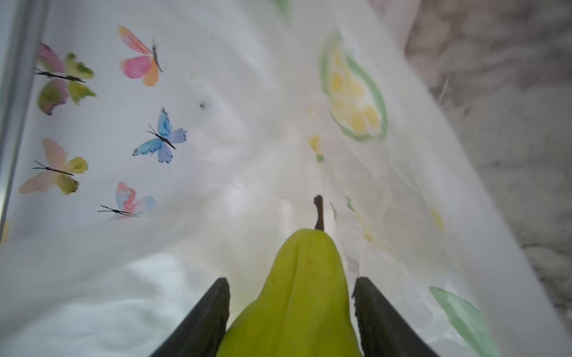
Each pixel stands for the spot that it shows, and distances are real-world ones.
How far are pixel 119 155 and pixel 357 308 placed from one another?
63.8 cm

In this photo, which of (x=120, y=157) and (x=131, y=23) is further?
(x=120, y=157)

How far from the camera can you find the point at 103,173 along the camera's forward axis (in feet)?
1.652

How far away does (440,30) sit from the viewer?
233mm

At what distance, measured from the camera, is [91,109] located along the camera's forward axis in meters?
0.460

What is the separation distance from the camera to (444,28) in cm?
23.0

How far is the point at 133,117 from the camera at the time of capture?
512mm

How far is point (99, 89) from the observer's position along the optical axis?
0.461 metres

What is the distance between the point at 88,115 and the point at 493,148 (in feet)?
2.351

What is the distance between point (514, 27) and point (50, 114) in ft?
2.483

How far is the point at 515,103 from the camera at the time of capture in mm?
181

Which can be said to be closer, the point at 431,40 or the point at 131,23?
the point at 431,40

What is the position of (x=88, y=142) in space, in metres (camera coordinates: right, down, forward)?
(-0.471, -0.077, 0.472)

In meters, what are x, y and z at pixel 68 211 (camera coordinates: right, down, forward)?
(-0.529, 0.077, 0.482)

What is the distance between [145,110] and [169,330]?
563 millimetres

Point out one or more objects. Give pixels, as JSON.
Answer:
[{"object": "green pear", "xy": [304, 308]}]

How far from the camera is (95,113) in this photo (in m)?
0.467

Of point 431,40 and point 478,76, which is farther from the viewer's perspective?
point 431,40
